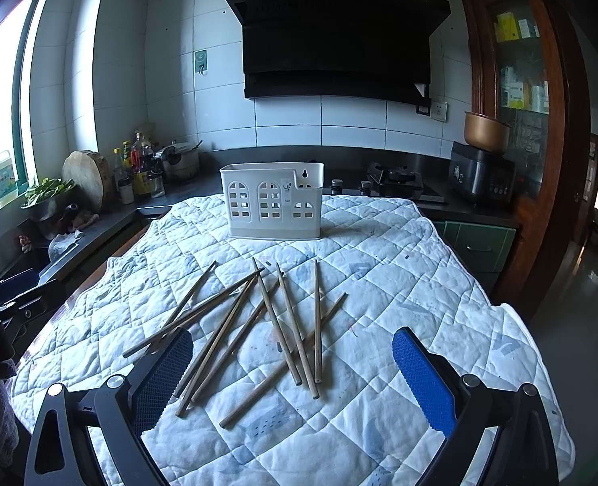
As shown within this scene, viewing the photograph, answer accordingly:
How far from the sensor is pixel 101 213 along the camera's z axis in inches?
31.07

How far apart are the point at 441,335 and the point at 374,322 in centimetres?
9.3

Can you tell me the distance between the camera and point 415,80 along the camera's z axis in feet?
2.965

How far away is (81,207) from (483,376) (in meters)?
1.323

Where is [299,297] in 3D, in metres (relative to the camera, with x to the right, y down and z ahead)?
(0.000, 0.076, 0.343)

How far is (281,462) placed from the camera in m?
0.144

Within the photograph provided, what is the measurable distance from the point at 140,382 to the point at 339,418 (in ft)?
0.636

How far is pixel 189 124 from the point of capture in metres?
1.153

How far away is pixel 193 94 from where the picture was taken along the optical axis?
1.069 metres

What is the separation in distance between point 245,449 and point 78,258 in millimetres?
727

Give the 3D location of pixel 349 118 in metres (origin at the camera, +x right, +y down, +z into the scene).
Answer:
(0.255, -0.625, 1.108)

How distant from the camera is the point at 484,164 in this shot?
719 mm

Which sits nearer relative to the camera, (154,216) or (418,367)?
(418,367)

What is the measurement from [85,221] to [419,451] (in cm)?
112.6

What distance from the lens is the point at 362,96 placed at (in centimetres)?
99.1

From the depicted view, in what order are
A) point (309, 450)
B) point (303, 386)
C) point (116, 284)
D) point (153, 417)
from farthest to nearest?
point (116, 284), point (303, 386), point (309, 450), point (153, 417)

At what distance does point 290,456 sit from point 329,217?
1.669 feet

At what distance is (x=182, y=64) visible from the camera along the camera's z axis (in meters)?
0.980

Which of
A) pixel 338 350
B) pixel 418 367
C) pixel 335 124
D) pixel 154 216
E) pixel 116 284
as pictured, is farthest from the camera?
pixel 335 124

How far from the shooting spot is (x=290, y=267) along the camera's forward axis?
408 mm

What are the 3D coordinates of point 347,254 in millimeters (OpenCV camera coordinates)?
(89, 21, 442)

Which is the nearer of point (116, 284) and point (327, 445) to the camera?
point (327, 445)

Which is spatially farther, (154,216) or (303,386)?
(154,216)
